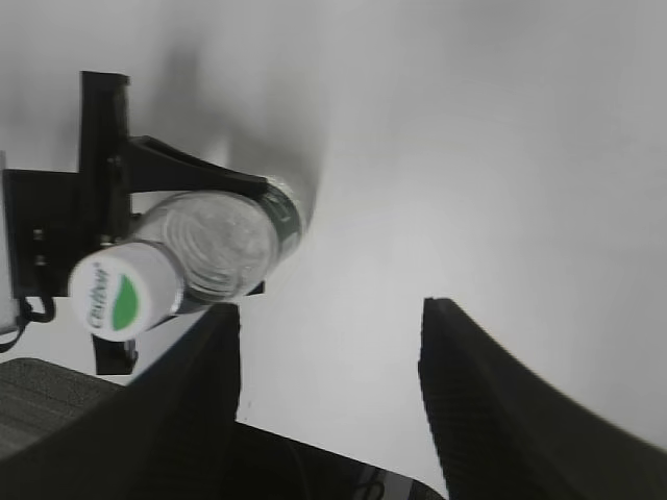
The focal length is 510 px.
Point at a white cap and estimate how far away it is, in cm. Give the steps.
Location: (126, 286)
Opposite edges: (105, 249), (145, 329)
Apparent span = sqrt((145 - 105)^2 + (329 - 249)^2) = 89 px
Real span ≈ 3.0 cm
Depth = focal length * real span / apparent span = 510 * 3.0 / 89 = 17.2 cm
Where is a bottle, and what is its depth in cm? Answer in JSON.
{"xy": [200, 250], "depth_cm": 21.9}
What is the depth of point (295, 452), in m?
0.488
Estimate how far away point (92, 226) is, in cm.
24.1
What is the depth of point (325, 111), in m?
0.319
